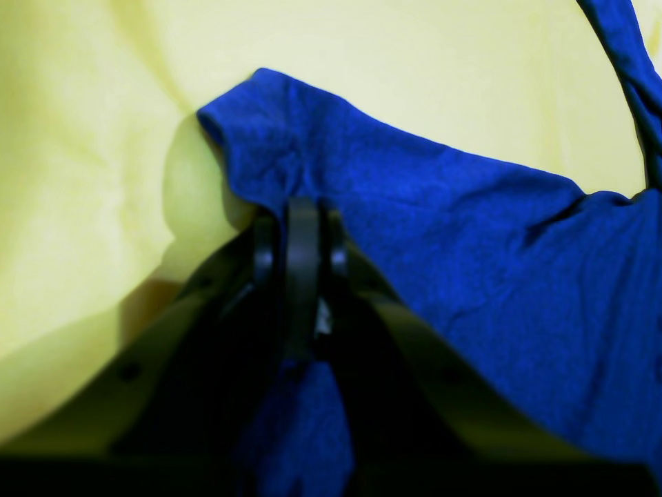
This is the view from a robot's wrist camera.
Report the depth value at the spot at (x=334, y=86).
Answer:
About 0.151 metres from the camera.
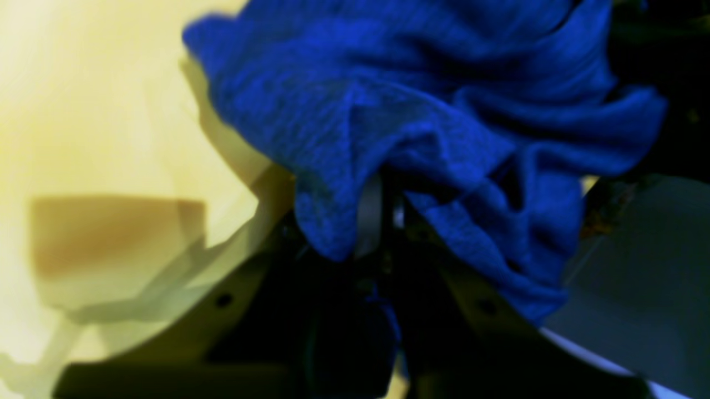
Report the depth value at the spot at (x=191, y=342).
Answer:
About 0.052 metres from the camera.
